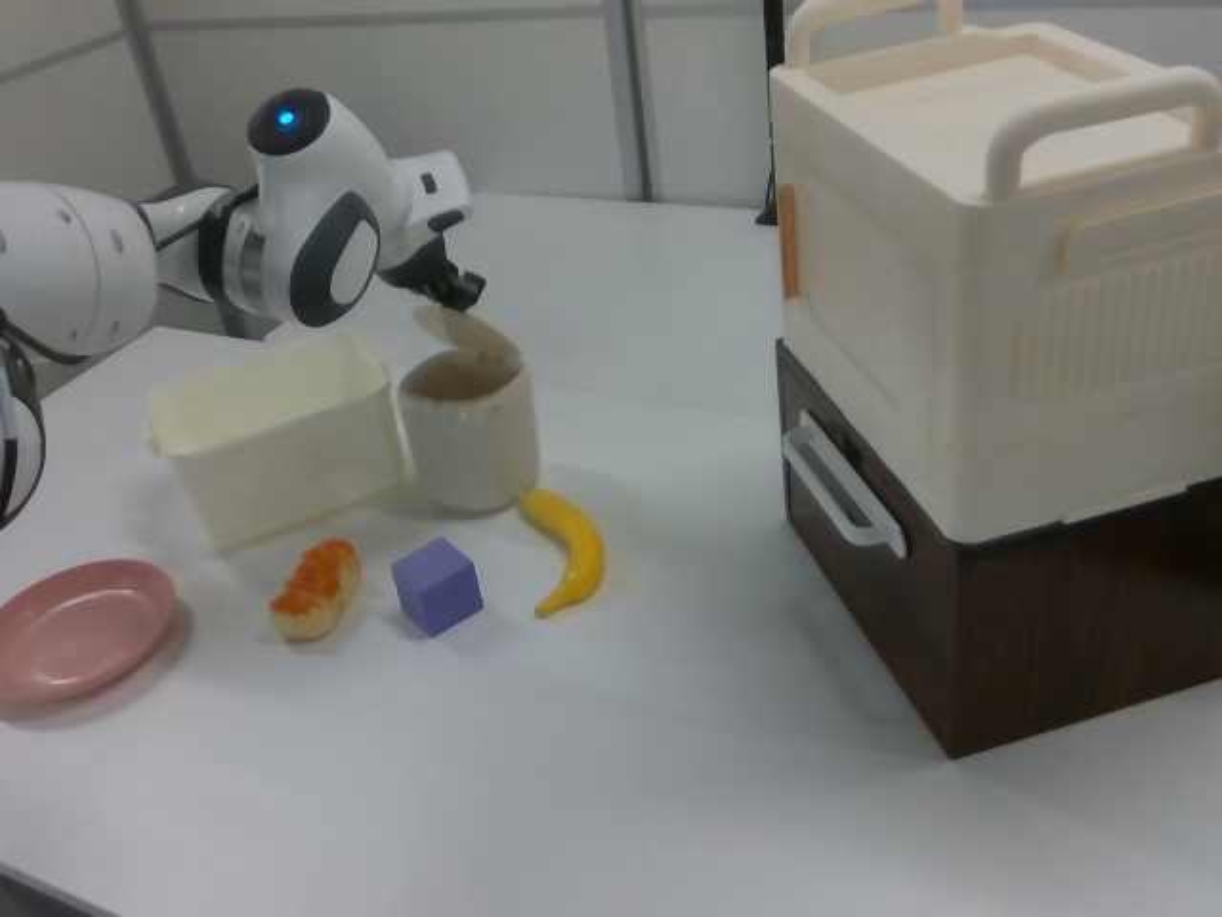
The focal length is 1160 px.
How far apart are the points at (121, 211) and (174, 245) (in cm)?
20.1
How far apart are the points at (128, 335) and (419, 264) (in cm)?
37.2
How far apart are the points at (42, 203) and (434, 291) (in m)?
0.487
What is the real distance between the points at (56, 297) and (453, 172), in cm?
43.4
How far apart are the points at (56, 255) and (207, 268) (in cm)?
26.3
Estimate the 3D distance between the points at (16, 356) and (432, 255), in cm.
49.4
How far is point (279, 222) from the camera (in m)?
0.910
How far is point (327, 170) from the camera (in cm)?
91.1
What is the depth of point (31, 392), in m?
0.622
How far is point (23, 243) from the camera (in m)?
0.661
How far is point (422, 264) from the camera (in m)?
1.084
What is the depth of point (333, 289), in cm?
93.0
